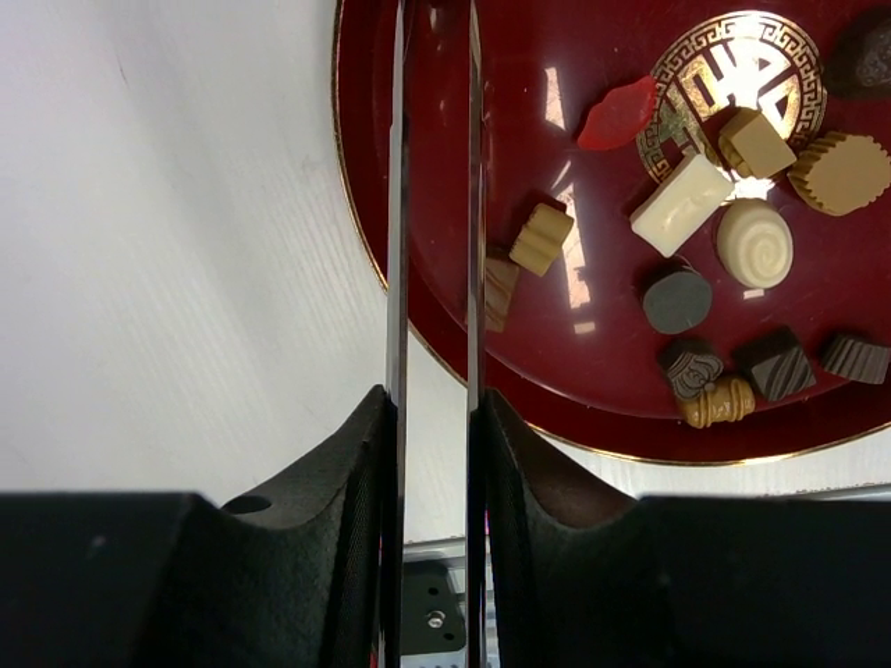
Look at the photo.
(1) If the photo were rotated a quarter turn counterclockwise, would the gold emblem at x=741, y=59 end up nearer the bottom or top?
Solution: Top.
(2) If the camera were centred on the tan chocolate at x=536, y=249 and should pan to centre the gold emblem at x=741, y=59, which pan direction would be an error, left or right?
Solution: Left.
